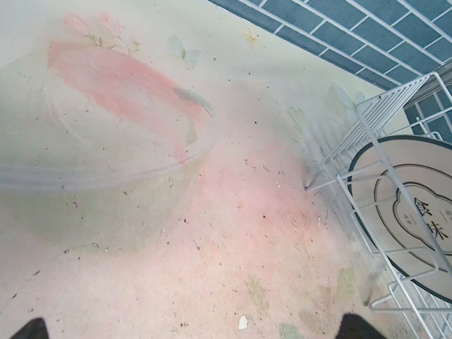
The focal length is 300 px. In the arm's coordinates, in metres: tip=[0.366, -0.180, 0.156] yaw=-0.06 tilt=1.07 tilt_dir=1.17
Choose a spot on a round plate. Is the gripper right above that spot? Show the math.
Round plate: pixel (440, 221)
Where the gripper would land: (78, 333)
Gap right in the image ≈ 0.291 m
Gap up in the image ≈ 0.083 m
Image right, in the arm's axes = (cos(yaw), sin(yaw)) = (cos(-0.06), sin(-0.06)) = (0.998, -0.060)
Image up, in the arm's axes = (-sin(yaw), cos(yaw)) = (0.060, 0.998)
Move = gap right × image right + gap up × image up = 0.291 × (0.998, -0.060) + 0.083 × (0.060, 0.998) = (0.295, 0.065) m
Goal = tip + move = (0.366, -0.180) + (0.295, 0.065) = (0.661, -0.115) m
Length of the move = √(0.295² + 0.065²) = 0.302 m
Lined up (within 0.02 m)? 0.302 ≥ 0.02, so no
